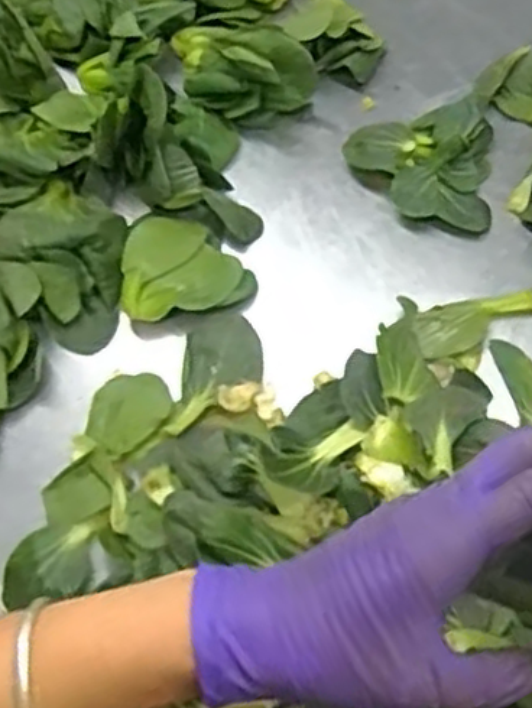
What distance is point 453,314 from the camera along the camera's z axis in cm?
65.0

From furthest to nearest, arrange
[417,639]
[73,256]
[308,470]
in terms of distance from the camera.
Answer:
[73,256] > [308,470] > [417,639]

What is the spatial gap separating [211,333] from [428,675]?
0.368 m

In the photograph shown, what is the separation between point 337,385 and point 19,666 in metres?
0.310

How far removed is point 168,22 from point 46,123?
134mm

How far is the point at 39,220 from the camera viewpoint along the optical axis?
0.705 m

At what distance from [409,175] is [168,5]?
0.904 feet

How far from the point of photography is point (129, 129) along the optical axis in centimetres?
71.8

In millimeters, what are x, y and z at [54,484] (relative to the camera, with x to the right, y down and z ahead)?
(-138, 83, 638)

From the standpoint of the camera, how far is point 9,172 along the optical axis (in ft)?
2.410

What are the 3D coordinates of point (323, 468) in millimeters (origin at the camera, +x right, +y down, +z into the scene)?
(37, 72, 600)

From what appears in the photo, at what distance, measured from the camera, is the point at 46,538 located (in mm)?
617

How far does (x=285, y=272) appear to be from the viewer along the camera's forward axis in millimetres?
704

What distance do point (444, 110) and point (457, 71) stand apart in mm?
65

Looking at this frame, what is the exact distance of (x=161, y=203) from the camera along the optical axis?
71.2 cm

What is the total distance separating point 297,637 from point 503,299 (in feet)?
1.183

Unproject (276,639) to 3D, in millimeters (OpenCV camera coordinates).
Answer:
(5, 106, 364)

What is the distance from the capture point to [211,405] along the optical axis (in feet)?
2.119

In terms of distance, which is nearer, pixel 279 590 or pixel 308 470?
pixel 279 590

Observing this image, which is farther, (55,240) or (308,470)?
(55,240)

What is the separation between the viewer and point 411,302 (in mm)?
655

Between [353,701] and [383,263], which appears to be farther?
[383,263]

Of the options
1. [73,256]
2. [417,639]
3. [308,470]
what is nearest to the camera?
[417,639]
